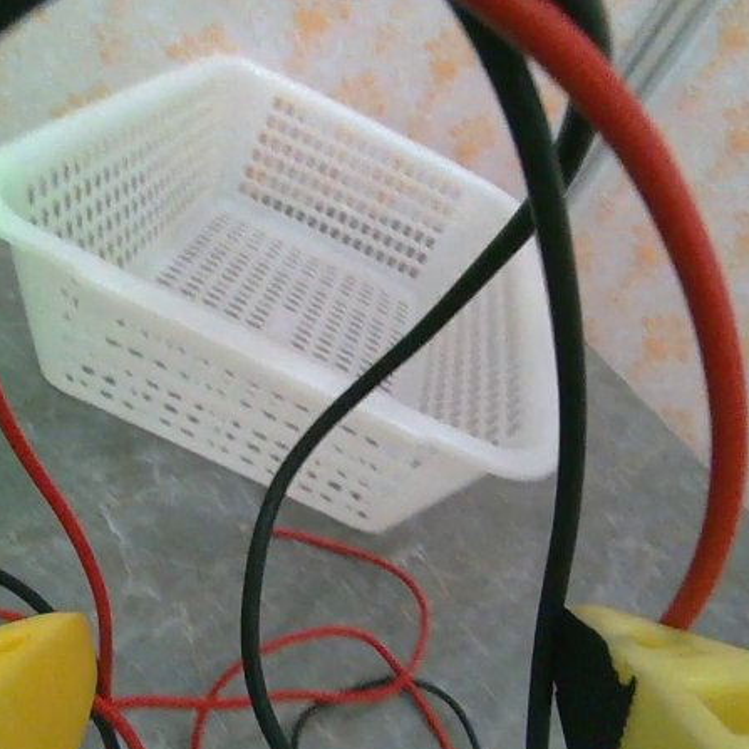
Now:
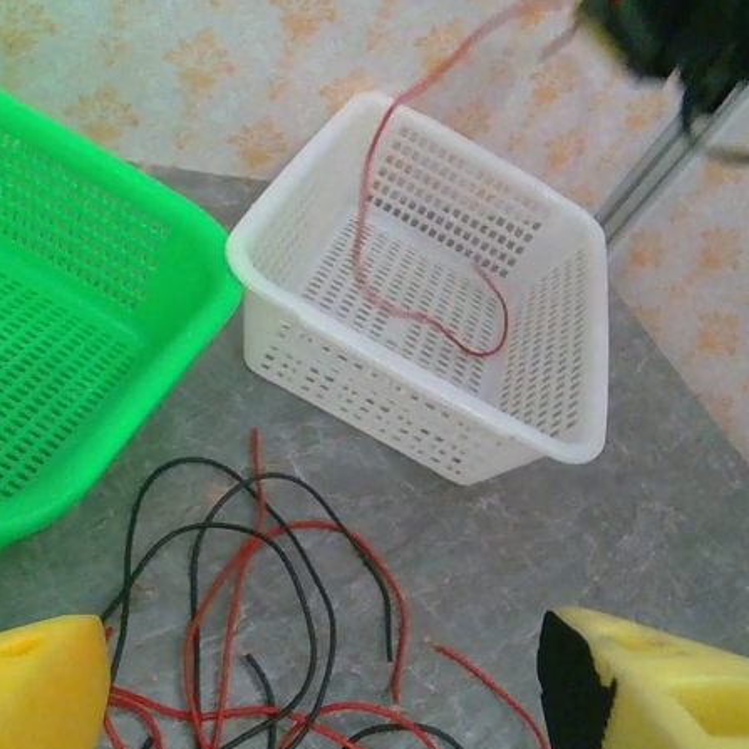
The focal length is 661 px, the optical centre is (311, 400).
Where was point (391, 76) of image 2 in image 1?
[256, 35]
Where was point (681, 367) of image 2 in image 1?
[627, 382]
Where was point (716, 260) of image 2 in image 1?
[653, 256]
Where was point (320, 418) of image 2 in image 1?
[159, 449]
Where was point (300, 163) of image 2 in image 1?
[118, 103]
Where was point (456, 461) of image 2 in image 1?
[358, 497]
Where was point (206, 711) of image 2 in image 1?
out of view
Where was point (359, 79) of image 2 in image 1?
[216, 38]
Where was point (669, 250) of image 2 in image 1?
[599, 252]
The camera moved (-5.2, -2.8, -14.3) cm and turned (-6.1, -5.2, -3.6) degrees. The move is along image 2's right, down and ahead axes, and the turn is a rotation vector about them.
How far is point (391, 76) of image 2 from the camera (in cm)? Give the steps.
In image 1: (256, 35)
Lens distortion: small
Corrected for the turn = (256, 35) rotated by (6.1, 5.2, 3.6) degrees = (341, -63)
Disparity in y = -63 − 76 = -139 px
Pixels from centre = -63 − 400 = -463 px
Depth = (focal length × move down − pixels from centre × move ahead) / disparity = (661 × (-2.8) − (-463) × (-14.3)) / (-139) = (-1850.8 − 6620.9) / (-139) = -8471.7 / (-139) = 60.9 cm
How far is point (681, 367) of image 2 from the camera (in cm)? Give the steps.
In image 1: (627, 382)
Lens distortion: small
Corrected for the turn = (627, 382) rotated by (6.1, 5.2, 3.6) degrees = (710, 331)
Disparity in y = 331 − 367 = -36 px
Pixels from centre = 331 − 400 = -69 px
Depth = (focal length × move down − pixels from centre × move ahead) / disparity = (661 × (-2.8) − (-69) × (-14.3)) / (-36) = (-1850.8 − 986.7) / (-36) = -2837.5 / (-36) = 78.8 cm
